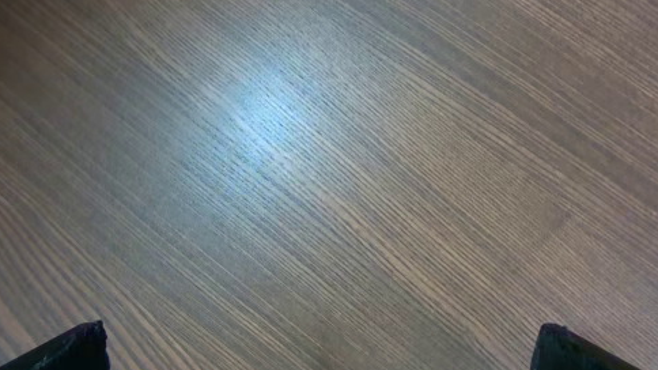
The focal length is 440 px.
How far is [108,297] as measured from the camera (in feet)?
0.917

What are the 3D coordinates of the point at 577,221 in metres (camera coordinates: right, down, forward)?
(0.154, 0.022, 0.273)

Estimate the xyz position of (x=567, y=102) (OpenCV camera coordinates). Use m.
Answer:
(0.152, -0.052, 0.283)

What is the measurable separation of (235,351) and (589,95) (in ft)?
0.906

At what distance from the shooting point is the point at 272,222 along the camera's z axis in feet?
0.922

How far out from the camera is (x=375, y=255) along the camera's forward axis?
27.6cm

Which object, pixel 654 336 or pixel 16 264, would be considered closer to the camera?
pixel 654 336

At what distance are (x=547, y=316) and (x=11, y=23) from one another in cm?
40.7

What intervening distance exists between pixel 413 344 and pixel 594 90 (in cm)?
19.8

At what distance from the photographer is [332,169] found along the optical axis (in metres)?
0.284

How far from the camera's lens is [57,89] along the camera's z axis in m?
0.298

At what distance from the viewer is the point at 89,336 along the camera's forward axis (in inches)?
3.43

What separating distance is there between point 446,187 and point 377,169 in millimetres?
45

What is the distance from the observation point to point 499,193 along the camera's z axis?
27.8 centimetres

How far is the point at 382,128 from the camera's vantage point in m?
0.286

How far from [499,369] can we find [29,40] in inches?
14.94

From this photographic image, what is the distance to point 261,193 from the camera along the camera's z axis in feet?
0.930

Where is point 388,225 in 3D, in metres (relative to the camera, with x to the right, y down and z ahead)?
(0.037, 0.025, 0.278)

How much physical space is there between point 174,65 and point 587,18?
27.5cm
